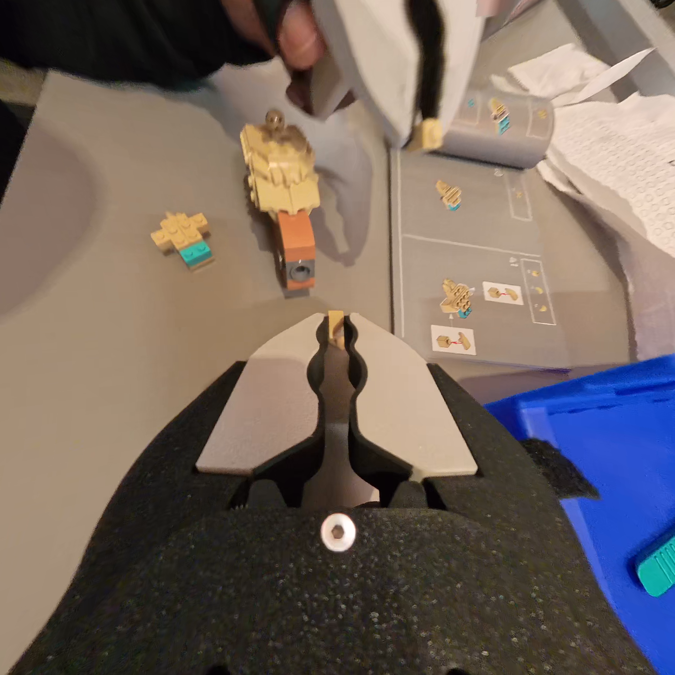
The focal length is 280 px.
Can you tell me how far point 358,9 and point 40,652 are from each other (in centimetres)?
16.2

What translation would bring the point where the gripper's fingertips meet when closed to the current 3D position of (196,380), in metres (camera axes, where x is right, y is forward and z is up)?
(-0.079, 0.015, -0.034)

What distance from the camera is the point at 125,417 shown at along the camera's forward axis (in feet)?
0.48

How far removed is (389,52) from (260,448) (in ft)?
0.41

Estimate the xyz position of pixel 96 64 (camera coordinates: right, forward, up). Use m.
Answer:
(-0.186, 0.218, 0.210)

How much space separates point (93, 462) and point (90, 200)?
16.4cm

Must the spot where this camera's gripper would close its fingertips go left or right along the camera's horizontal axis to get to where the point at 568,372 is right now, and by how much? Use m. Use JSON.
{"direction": "right", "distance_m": 0.160}

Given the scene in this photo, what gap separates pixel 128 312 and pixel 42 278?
0.05 meters

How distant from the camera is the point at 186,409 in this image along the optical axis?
0.08 metres

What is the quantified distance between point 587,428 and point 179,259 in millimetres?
283

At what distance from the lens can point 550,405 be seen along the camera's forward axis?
0.441 ft

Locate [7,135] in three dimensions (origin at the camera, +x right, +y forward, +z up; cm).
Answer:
(-22.8, 19.6, 14.0)

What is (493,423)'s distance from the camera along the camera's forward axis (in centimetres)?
7.5

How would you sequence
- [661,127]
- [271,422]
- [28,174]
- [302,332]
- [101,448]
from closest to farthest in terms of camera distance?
[271,422]
[302,332]
[101,448]
[28,174]
[661,127]

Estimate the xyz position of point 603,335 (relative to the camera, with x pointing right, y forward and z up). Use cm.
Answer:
(19.9, 21.2, 0.2)

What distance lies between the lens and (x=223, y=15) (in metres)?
0.18

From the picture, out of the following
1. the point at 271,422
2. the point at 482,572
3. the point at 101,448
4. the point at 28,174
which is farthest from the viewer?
the point at 28,174

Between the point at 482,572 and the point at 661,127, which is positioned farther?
the point at 661,127

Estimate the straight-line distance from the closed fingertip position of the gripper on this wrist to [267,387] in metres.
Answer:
0.07

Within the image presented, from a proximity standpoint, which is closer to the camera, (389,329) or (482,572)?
(482,572)

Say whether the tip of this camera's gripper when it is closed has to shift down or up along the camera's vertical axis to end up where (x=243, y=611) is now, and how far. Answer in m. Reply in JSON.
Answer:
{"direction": "down", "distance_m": 0.049}

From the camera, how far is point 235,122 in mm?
230

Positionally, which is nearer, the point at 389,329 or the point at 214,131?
the point at 389,329

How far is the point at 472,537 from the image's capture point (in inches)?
1.95

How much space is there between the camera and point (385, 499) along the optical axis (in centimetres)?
14.2

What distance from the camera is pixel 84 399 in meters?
0.15

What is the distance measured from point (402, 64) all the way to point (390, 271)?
119mm
